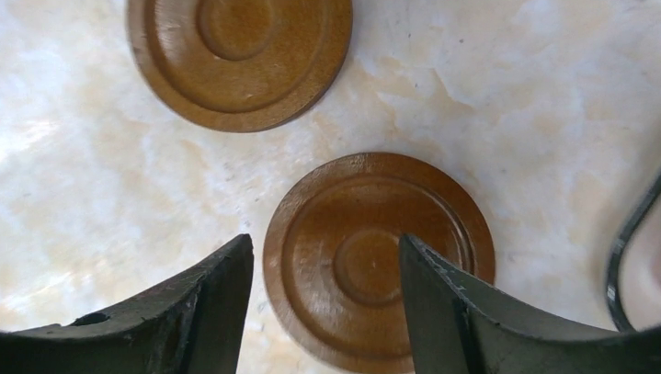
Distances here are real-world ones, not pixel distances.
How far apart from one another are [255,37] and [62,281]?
0.174 m

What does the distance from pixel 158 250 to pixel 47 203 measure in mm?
70

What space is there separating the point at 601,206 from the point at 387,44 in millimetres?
124

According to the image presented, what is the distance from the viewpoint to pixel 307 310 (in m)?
0.198

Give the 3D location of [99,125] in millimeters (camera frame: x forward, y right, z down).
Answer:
(212, -123, -33)

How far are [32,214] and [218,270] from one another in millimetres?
182

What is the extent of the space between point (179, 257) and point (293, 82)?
111 mm

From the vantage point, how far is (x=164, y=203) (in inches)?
8.31

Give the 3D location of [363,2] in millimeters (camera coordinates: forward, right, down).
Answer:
(186, 16, -87)

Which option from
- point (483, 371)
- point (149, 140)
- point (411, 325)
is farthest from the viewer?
point (149, 140)

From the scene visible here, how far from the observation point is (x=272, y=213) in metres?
0.203

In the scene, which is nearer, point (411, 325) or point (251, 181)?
point (411, 325)

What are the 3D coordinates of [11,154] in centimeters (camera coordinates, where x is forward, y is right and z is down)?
(22.1, -17.8, -1.8)

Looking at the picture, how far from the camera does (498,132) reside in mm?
183

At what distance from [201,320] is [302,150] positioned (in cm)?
11.9

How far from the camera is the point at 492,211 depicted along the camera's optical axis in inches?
7.36

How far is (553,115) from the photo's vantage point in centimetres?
17.9

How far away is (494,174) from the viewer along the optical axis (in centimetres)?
18.5

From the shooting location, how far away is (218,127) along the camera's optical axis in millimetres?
192

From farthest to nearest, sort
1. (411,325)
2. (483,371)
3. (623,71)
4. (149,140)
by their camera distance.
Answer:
1. (149,140)
2. (623,71)
3. (411,325)
4. (483,371)

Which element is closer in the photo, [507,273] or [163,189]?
[507,273]

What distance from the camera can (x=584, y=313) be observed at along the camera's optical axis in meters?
0.185

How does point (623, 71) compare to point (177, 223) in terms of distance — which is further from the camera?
point (177, 223)
